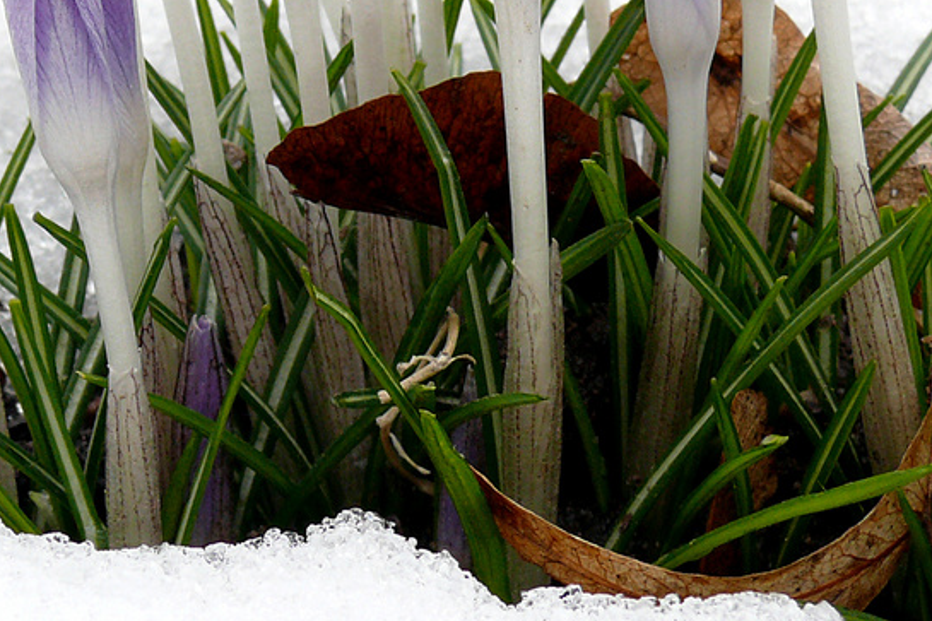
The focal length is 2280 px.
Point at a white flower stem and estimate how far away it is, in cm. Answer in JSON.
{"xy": [527, 247], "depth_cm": 22.8}
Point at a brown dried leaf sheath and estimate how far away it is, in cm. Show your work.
Position in the image: (797, 580)
Edges: (524, 558), (908, 538)
Span in pixels = sqrt((908 - 524)**2 + (558 - 538)**2) = 385 px
True span ~ 3.8 cm
Depth = focal length * true span / span in pixels = 2280 * 3.8 / 385 = 22.5 cm
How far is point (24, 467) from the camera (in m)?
0.24
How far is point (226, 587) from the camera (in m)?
0.22
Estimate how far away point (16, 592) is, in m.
0.22
